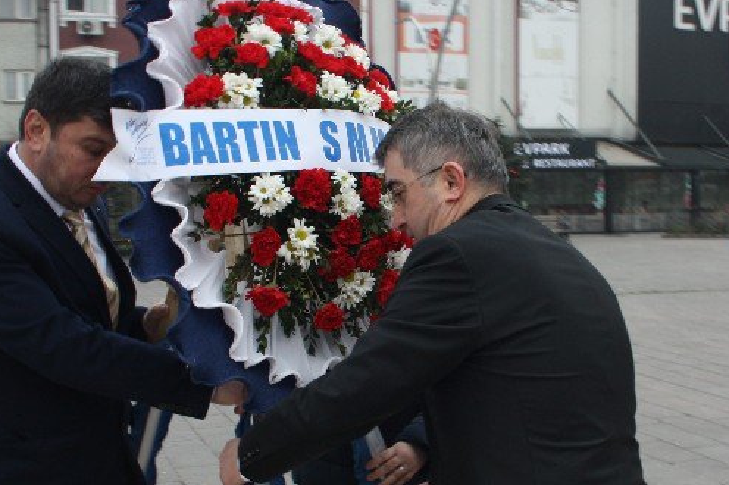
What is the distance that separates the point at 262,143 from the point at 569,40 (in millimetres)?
43252

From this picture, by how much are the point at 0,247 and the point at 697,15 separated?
151 feet

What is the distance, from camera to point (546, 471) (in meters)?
2.22

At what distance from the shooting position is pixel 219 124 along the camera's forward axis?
2.85m

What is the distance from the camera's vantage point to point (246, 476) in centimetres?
259

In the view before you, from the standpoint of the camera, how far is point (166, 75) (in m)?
2.88

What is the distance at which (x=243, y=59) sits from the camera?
9.63 ft

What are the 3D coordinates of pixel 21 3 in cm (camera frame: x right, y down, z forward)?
(-1101, -765, 4074)

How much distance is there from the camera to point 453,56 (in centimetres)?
4315

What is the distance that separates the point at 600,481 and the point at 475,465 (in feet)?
0.77

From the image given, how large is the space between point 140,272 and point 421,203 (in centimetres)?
73

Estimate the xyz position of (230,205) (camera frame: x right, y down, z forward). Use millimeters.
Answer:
(-302, -83, 2805)

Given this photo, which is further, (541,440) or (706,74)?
(706,74)

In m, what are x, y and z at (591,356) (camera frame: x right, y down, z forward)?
(0.42, 0.21, 2.28)

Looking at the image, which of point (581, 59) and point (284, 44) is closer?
point (284, 44)

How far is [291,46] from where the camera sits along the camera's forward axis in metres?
3.08

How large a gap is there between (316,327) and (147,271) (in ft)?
1.38

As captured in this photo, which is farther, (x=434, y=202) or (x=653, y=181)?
(x=653, y=181)

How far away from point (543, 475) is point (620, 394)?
0.76 ft

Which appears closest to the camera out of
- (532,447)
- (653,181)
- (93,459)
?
(532,447)

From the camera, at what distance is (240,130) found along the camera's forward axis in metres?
2.87

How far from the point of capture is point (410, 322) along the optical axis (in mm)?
2273

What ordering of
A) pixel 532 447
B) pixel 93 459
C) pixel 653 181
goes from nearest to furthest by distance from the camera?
pixel 532 447, pixel 93 459, pixel 653 181
